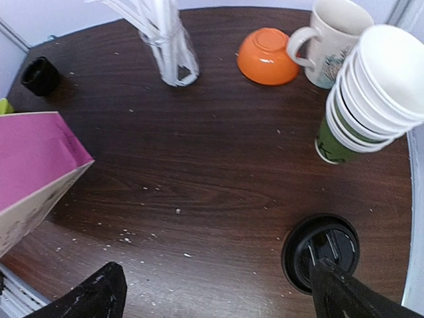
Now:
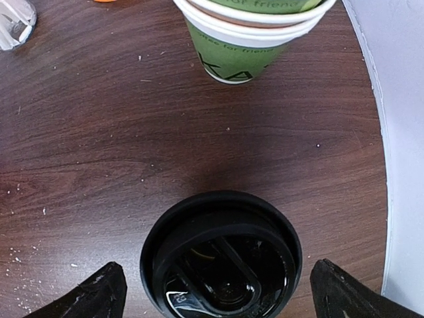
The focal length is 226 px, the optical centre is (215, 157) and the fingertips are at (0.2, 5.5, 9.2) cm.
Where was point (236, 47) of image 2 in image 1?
[343, 146]
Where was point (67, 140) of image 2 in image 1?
[216, 168]
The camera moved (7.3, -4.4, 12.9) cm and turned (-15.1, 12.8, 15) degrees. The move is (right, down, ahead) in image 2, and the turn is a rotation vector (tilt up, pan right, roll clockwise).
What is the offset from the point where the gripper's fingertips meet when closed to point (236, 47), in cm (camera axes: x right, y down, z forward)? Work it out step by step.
Same point in image 1: (343, 146)
Lens distortion: too large to triangulate
Estimated depth ≈ 10.9 cm
Right of the camera ≈ 1.1 cm
Down from the camera ≈ -5.8 cm
Offset = (right, down, depth) - fingertips = (1.1, -5.8, 10.9) - (0.2, 5.5, 9.2) = (0.9, -11.3, 1.7) cm
Between the fingers? no
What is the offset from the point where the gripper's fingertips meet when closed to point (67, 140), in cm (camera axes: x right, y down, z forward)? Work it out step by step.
Same point in image 1: (216, 168)
Lens distortion: too large to triangulate
Estimated depth ≈ 19.7 cm
Right of the camera ≈ -15.1 cm
Down from the camera ≈ -1.7 cm
Offset = (right, down, depth) - fingertips = (-15.1, -1.7, 19.7) - (0.2, 5.5, 9.2) = (-15.3, -7.2, 10.5) cm
Between the fingers? no
